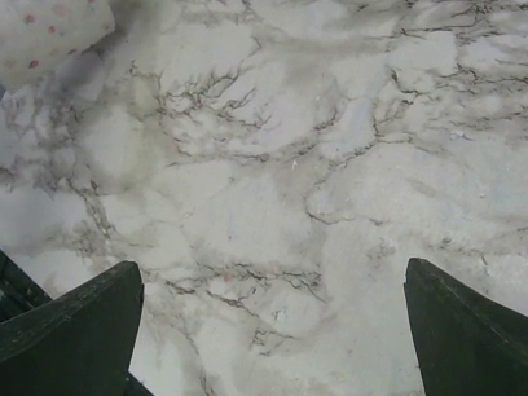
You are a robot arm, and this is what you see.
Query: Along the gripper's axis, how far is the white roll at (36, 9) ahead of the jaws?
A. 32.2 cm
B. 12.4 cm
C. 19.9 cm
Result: A. 32.2 cm
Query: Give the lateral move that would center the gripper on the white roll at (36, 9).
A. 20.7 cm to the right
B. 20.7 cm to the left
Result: B. 20.7 cm to the left
